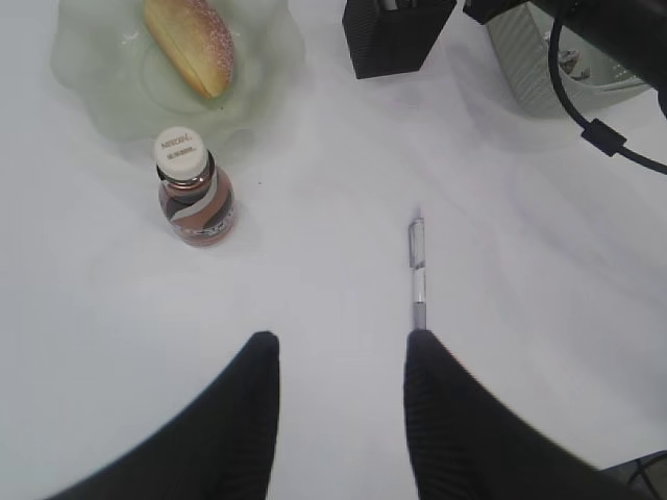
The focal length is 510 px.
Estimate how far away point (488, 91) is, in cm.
56.3
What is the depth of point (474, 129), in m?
0.549
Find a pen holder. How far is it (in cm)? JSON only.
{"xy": [390, 42], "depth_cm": 48.5}
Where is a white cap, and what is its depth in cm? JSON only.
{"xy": [179, 151], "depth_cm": 32.5}
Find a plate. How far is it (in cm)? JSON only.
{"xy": [107, 57], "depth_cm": 48.8}
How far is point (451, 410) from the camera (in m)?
0.084
